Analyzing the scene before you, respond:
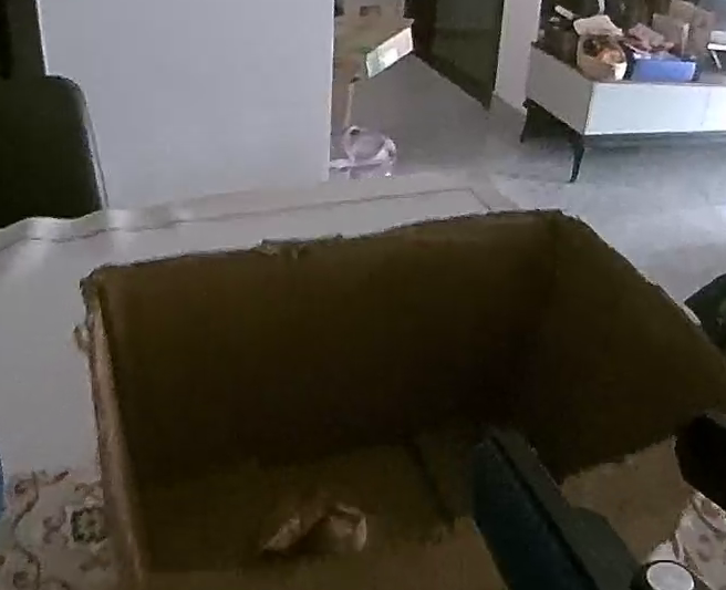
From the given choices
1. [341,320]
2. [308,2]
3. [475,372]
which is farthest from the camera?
[308,2]

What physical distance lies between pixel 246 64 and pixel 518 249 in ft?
3.685

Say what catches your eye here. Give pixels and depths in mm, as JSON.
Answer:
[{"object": "open brown cardboard box", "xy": [386, 448], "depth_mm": 386}]

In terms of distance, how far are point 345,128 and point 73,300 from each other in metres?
1.515

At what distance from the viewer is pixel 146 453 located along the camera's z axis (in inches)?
12.73

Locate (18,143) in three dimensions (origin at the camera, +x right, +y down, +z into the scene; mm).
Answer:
(-319, -142, 567)

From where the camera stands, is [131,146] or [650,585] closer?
[650,585]

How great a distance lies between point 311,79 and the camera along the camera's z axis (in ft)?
4.561

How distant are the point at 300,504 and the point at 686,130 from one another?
2.512 m

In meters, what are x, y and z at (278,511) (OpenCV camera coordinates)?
(-0.042, 0.114, 0.344)

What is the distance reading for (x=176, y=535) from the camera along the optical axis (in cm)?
32.4

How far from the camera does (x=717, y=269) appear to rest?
200.1 cm

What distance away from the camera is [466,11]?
2978 mm

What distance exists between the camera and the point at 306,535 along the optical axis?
30.8 centimetres

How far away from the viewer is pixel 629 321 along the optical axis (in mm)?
299

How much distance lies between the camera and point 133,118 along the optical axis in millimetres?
1285

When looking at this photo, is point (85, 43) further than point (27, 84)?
Yes

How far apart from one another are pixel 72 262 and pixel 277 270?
301mm
